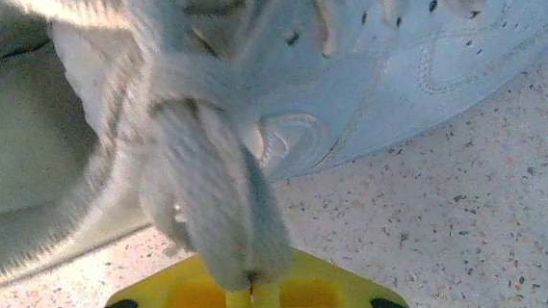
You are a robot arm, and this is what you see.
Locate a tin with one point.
Tin not visible.
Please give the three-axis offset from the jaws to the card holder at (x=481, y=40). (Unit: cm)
Card holder not found.
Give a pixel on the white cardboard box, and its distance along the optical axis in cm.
No white cardboard box in this image.
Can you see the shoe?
Yes.
